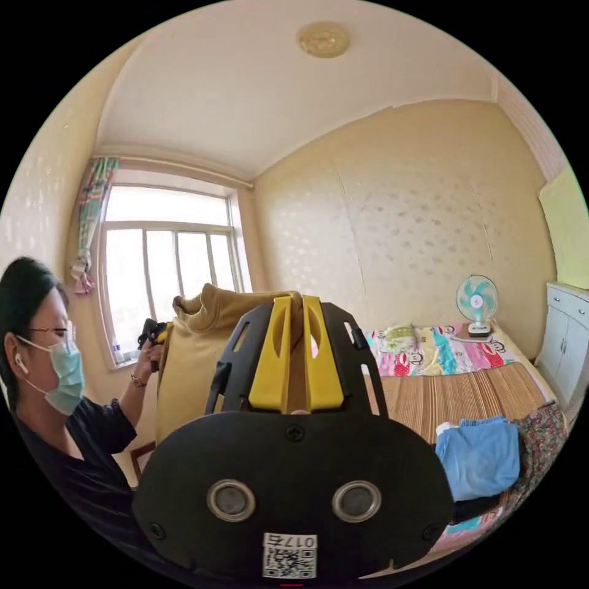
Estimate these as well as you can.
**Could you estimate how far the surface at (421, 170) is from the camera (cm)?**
About 112.0 cm.

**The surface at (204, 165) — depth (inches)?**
I'd estimate 66.2 in.

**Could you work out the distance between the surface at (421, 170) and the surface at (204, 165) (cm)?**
I get 256.9 cm.

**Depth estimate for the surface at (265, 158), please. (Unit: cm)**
Somewhere near 191.0 cm.

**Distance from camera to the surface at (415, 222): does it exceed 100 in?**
no

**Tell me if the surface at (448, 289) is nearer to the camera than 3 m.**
yes

